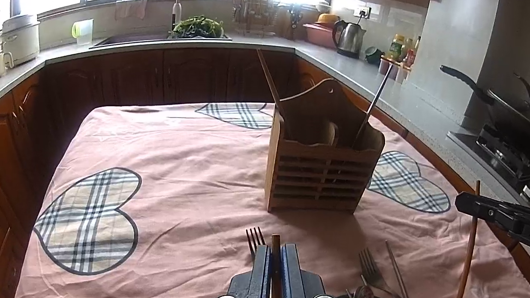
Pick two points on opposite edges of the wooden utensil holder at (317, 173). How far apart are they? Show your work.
Real size ≈ 18.9 cm
Edge pixels: (320, 209), (333, 80)
Size in the image = √((333 − 320)² + (209 − 80)²) = 130 px
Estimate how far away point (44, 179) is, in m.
1.04
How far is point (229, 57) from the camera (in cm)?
128.0
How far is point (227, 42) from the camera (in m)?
1.22
